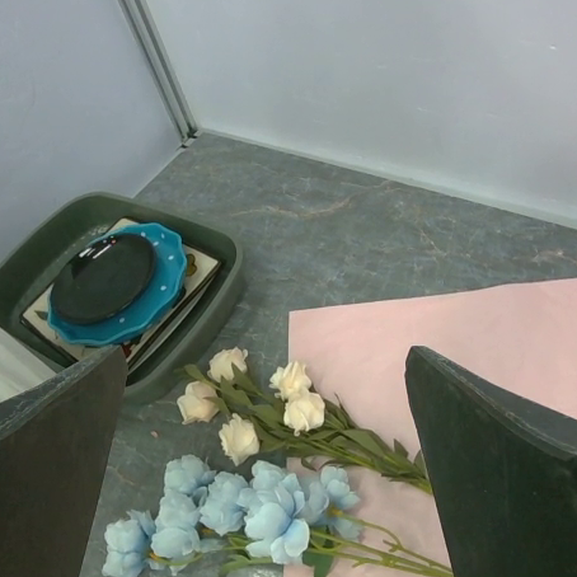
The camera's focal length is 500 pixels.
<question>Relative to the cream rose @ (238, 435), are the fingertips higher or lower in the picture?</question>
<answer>higher</answer>
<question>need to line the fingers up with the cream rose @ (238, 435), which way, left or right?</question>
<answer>left</answer>
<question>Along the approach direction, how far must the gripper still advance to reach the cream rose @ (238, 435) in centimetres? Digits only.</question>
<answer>12.8</answer>
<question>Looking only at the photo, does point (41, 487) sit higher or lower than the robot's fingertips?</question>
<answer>lower</answer>
